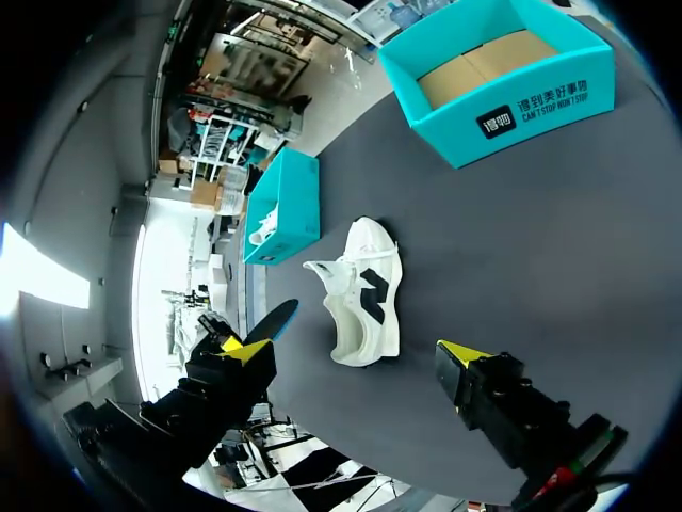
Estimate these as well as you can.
1. How far off is pixel [492, 262] from whoever took this picture, in m?
0.291 metres.
2. How far is it from pixel [529, 274] over to pixel [492, 262], in m?
0.062 metres.
3. What's the distance from my viewpoint to pixel [465, 180], in m?
0.331 metres.
